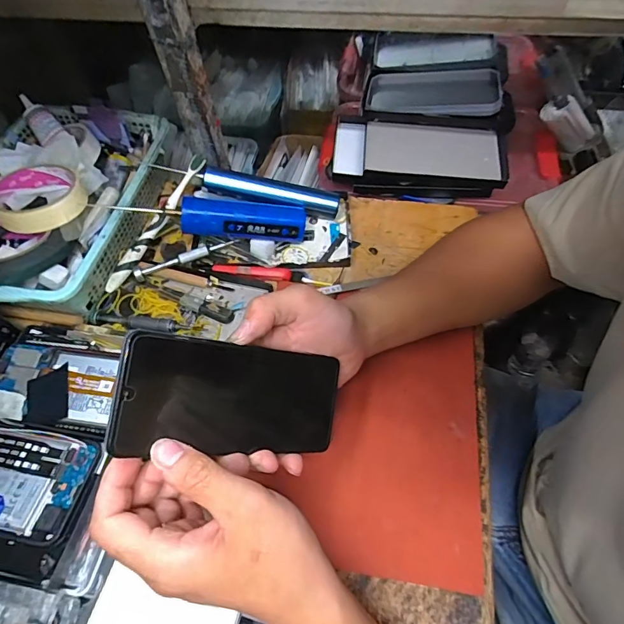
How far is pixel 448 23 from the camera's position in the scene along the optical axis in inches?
13.71

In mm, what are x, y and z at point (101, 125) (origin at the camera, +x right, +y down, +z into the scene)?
(-259, -230, 521)

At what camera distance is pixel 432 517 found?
33.6cm

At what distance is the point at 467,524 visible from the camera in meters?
0.334

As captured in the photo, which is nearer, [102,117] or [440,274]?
[440,274]

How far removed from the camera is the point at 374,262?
1.543ft

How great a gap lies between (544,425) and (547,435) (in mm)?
19

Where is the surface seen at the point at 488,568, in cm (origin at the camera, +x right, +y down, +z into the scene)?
(13.2, 19.3, 31.7)

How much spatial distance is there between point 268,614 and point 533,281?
1.111ft

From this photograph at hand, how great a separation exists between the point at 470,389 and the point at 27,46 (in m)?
0.832

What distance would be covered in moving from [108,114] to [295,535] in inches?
20.43

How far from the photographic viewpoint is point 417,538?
328 millimetres

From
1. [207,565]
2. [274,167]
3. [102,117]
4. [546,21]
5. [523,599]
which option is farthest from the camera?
[274,167]

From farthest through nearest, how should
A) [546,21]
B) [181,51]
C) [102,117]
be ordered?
[102,117], [181,51], [546,21]

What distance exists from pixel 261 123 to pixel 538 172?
1.507 feet

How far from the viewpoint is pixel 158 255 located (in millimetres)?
489

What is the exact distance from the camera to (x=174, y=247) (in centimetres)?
49.5

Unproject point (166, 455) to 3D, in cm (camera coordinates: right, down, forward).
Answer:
(-8.3, 8.2, 24.2)

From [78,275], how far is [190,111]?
19.3 centimetres

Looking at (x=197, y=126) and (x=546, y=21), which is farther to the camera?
(x=197, y=126)

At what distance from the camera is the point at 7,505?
309 mm

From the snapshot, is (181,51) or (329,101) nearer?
(181,51)

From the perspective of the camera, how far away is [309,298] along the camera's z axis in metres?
0.298
